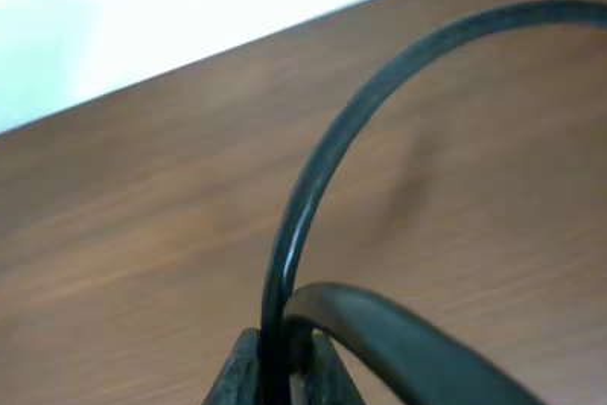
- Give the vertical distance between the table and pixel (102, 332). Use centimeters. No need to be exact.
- 0 cm
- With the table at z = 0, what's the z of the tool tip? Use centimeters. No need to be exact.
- 23 cm
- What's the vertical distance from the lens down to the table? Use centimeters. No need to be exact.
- 33 cm
